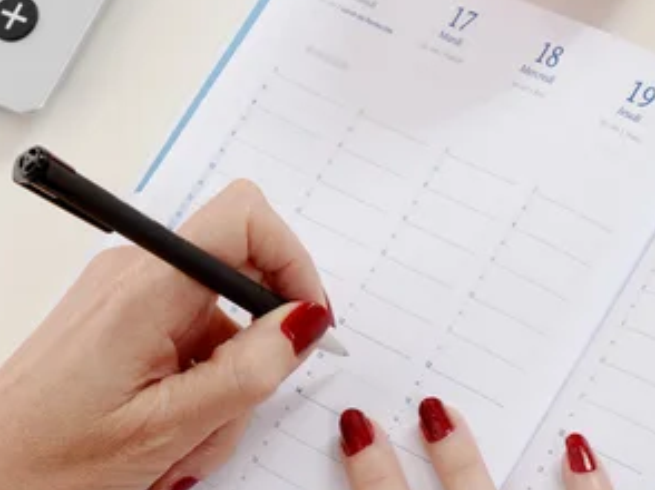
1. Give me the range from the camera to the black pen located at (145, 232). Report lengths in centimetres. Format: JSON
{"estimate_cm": 56.5}
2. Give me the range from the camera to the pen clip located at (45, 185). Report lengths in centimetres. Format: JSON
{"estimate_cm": 52.6}
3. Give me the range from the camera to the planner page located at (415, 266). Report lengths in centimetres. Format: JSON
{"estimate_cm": 63.1}
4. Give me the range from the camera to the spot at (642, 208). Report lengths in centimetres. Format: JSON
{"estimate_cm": 62.6}
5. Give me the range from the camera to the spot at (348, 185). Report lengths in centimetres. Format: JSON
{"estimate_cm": 64.5}
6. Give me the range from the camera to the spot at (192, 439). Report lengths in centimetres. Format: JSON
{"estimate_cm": 59.3}
